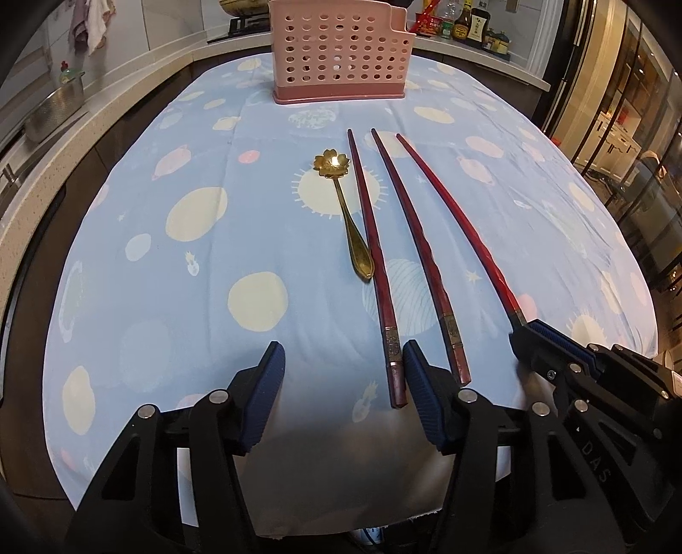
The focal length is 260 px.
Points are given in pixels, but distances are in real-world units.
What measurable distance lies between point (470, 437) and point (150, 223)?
23.2 cm

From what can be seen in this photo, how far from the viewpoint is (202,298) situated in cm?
13.5

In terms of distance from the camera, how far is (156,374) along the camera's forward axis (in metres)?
0.11

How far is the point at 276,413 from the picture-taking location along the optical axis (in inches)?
4.21

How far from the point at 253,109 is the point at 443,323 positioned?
0.31 metres

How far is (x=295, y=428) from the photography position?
0.10 meters

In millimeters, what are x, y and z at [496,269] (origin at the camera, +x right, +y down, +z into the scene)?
(105, -5, 156)

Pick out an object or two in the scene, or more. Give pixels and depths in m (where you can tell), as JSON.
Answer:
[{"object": "metal bowl", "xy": [56, 111]}, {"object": "blue spotted tablecloth", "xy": [212, 298], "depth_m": 0.135}, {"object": "gold flower-bowl spoon", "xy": [359, 255], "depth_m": 0.152}, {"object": "pink perforated utensil holder", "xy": [341, 51], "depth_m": 0.229}]

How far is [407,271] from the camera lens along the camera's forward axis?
0.15 m

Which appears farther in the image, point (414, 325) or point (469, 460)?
point (414, 325)

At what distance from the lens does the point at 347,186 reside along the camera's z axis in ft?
0.62

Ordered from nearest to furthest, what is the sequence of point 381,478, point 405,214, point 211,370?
point 381,478 → point 211,370 → point 405,214

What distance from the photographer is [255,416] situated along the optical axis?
76mm

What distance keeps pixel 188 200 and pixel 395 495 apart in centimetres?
23.4

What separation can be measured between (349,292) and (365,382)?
4.9 cm

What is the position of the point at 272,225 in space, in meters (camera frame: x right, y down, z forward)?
(-0.045, -0.033, 0.165)

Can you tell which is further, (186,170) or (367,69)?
(367,69)

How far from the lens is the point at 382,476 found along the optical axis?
3.66 inches
